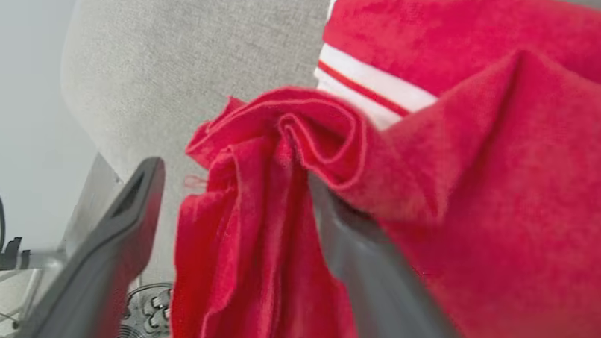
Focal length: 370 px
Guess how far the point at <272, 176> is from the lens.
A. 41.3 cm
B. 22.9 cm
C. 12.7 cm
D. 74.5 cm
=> C. 12.7 cm
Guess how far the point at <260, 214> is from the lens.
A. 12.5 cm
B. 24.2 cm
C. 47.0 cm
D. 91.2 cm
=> A. 12.5 cm
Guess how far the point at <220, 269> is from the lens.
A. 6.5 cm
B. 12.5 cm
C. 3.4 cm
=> B. 12.5 cm
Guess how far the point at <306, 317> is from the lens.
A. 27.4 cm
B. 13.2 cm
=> B. 13.2 cm
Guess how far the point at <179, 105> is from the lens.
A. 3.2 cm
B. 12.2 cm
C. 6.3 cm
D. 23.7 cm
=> D. 23.7 cm
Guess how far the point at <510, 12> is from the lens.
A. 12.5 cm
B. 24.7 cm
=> A. 12.5 cm
